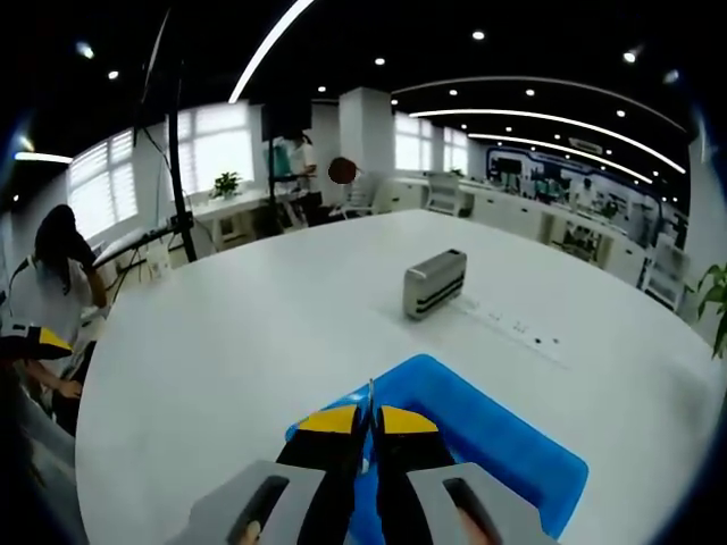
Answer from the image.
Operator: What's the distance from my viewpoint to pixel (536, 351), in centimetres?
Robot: 23.6cm
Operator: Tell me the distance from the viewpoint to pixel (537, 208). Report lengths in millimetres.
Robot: 1802mm
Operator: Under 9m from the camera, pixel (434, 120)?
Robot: yep
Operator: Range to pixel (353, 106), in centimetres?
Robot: 319.8cm
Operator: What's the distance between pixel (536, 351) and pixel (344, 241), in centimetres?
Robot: 48.5cm
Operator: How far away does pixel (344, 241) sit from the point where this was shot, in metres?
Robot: 0.590m
